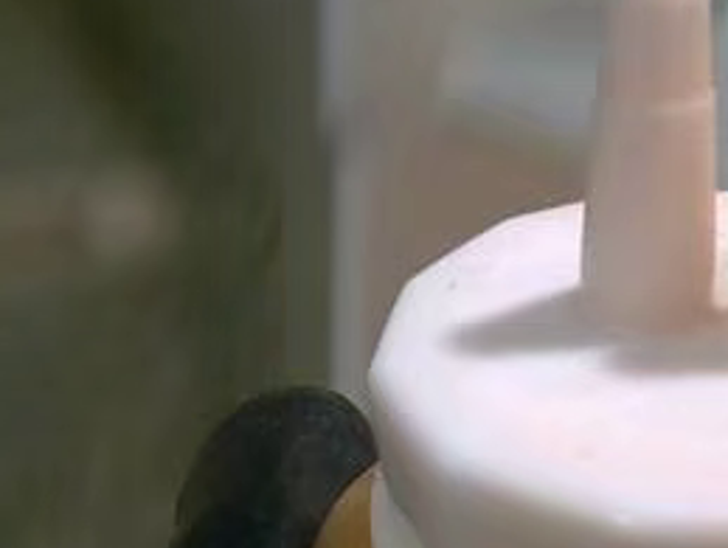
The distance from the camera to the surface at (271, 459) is 8 cm.
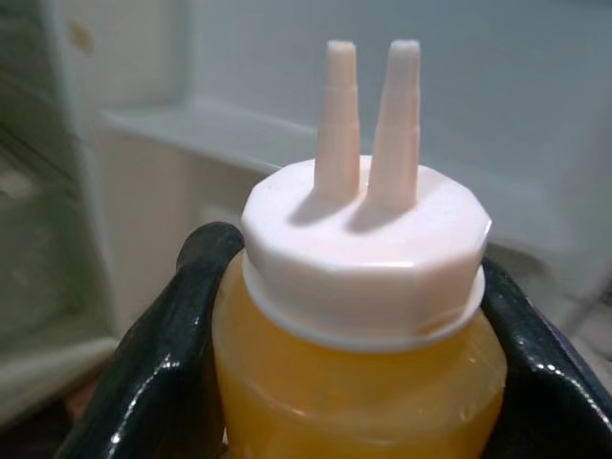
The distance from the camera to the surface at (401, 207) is 6 cm.
